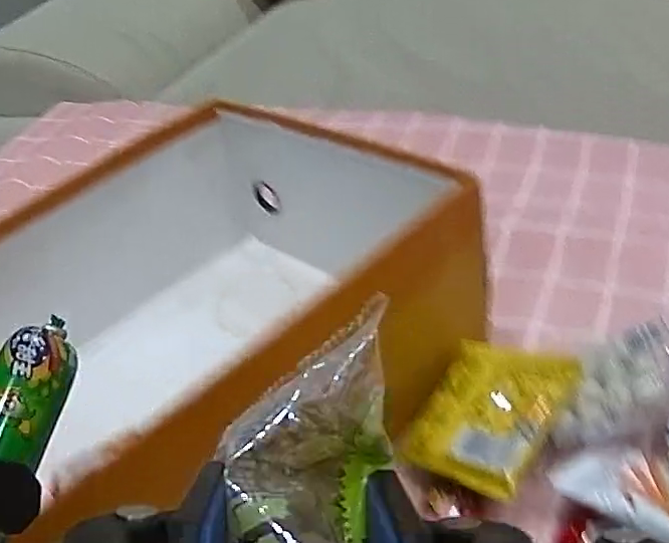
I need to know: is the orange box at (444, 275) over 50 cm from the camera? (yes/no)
no
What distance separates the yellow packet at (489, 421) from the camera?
~33.9 cm
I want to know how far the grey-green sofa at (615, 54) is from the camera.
~71.2 cm
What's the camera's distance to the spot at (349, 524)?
~12.7 cm
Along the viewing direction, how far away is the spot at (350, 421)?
~13.6 cm
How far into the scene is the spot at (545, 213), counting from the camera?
~51.1 cm
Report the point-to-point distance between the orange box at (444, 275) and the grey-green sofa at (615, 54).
~48.4 cm
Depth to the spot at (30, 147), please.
~75.6 cm
